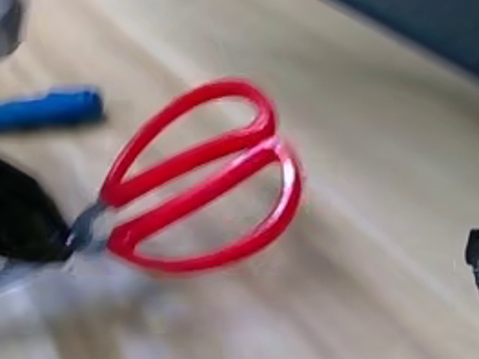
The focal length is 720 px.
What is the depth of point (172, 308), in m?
0.310
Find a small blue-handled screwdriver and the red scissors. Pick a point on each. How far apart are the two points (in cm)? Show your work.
Small blue-handled screwdriver: pixel (68, 106), depth: about 41.1 cm
Red scissors: pixel (250, 146), depth: about 32.9 cm
Difference across the image: about 9.7 cm
Depth difference = 41.1 - 32.9 = 8.2 cm
Total distance = sqrt(difference across the image^2 + depth difference^2) = sqrt(9.7^2 + 8.2^2) = 12.7 cm
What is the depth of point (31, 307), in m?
0.332
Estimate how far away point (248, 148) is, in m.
0.330
